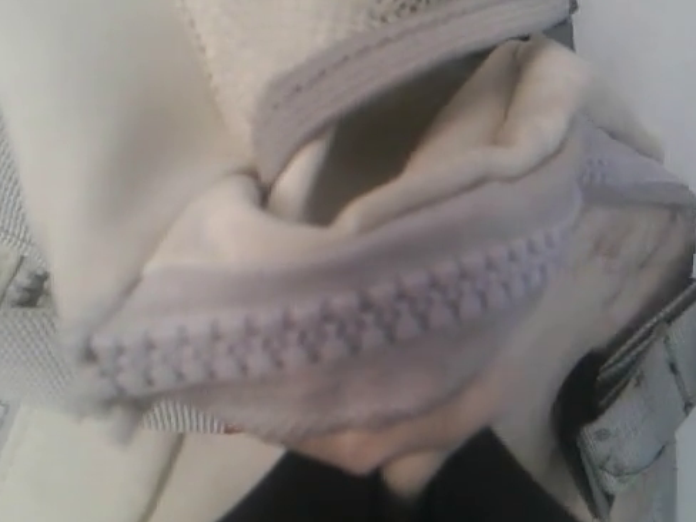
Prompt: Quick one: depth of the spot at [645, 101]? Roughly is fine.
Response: about 32 centimeters

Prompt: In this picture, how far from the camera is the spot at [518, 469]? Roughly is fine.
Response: about 8 centimeters

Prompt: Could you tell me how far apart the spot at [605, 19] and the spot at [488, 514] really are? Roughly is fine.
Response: about 27 centimeters

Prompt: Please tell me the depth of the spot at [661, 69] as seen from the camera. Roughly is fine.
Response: about 32 centimeters

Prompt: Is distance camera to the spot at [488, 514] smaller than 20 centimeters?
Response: yes

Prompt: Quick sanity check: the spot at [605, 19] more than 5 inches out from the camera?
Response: yes

